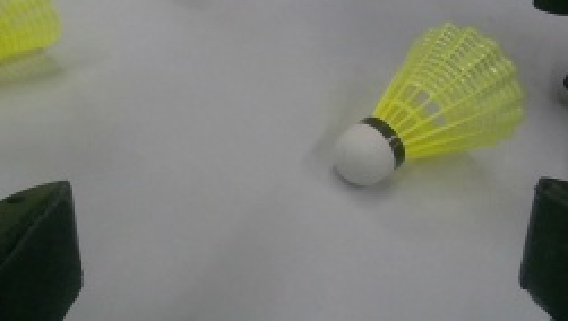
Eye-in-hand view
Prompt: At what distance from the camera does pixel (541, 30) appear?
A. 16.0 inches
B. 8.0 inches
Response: A. 16.0 inches

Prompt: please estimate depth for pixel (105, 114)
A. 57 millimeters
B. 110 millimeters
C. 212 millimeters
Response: C. 212 millimeters

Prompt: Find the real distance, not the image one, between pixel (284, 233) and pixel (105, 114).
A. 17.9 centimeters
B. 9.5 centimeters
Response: B. 9.5 centimeters

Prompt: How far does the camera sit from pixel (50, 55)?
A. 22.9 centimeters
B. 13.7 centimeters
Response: A. 22.9 centimeters

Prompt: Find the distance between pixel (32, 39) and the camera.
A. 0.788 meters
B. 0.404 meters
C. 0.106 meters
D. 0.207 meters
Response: D. 0.207 meters

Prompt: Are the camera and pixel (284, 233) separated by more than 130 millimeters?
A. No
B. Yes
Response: B. Yes

